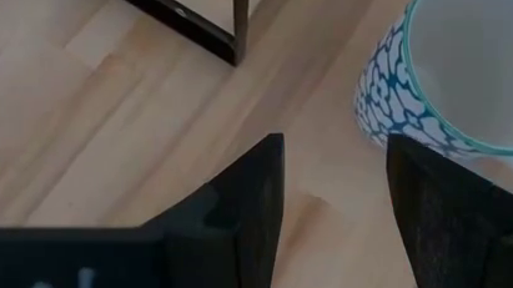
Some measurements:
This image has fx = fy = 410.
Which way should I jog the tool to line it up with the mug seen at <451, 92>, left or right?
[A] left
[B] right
B

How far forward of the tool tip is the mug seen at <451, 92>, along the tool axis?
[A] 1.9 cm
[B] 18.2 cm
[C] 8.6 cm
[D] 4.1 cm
C

